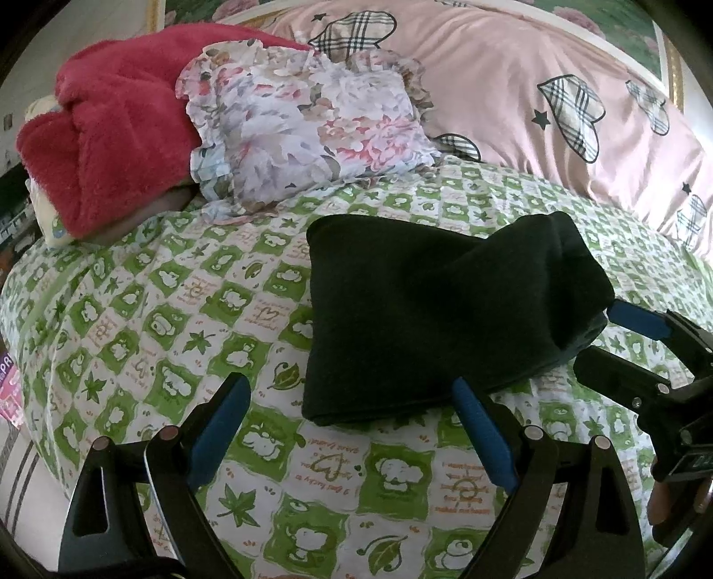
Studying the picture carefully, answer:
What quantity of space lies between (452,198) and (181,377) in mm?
407

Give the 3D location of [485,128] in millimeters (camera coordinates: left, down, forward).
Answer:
(-271, -344, 425)

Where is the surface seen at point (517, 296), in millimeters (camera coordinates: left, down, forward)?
(-107, -2, 154)

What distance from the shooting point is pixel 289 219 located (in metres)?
0.331

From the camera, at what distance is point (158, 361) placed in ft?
0.563

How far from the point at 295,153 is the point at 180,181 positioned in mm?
164

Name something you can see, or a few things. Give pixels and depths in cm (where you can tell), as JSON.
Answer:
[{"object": "floral ruffled pillow", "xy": [303, 129], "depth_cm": 32.5}, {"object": "red fluffy blanket", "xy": [112, 125]}, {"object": "black pants", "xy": [428, 307], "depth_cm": 15.6}, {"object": "green-and-white checked bed sheet", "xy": [178, 312], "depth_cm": 21.0}]

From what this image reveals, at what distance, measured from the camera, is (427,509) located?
11.4cm

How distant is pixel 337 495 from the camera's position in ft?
0.400

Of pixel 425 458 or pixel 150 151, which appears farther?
pixel 150 151

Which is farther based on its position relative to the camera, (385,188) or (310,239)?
(385,188)

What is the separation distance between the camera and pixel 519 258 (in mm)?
165

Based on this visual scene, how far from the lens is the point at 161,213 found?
34.4cm

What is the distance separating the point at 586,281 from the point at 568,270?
0.72 inches

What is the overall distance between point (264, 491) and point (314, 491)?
0.094 feet

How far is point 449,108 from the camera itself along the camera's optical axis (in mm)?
428

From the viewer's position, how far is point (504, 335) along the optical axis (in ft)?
0.476

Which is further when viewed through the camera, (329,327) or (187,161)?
(187,161)
